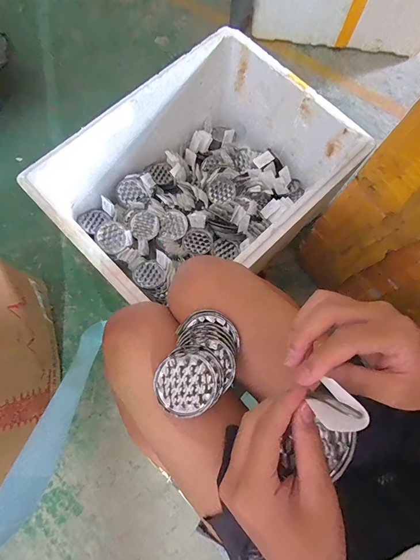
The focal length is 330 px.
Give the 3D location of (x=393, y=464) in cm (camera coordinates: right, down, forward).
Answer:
(22.4, 22.6, 39.8)

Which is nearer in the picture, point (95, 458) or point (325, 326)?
point (325, 326)

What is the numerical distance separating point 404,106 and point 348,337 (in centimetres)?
114.5

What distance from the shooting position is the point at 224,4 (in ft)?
3.885

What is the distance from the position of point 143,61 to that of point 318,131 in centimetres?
71.5

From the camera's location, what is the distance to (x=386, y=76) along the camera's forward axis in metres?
1.078

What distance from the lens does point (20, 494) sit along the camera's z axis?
0.380 metres

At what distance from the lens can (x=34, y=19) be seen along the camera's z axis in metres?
1.095

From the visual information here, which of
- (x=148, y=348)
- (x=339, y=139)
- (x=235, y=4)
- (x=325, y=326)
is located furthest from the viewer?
(x=235, y=4)

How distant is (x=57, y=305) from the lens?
0.852 meters

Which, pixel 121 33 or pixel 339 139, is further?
pixel 121 33

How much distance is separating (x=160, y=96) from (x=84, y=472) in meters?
0.874

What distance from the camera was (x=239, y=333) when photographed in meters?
0.425

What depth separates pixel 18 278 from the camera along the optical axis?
674 mm

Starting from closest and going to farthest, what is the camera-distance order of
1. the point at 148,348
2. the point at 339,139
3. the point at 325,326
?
the point at 325,326 < the point at 148,348 < the point at 339,139

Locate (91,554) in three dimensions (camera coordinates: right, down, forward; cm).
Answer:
(-26.1, 60.6, 71.7)

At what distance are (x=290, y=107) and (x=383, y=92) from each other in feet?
1.768

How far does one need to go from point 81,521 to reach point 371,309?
0.821m

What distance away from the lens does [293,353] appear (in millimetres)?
248

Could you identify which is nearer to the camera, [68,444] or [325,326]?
[325,326]

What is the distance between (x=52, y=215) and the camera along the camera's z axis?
0.608 metres

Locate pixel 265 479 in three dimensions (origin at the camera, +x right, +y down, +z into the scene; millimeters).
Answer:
(37, 134, 218)

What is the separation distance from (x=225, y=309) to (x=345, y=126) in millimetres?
508
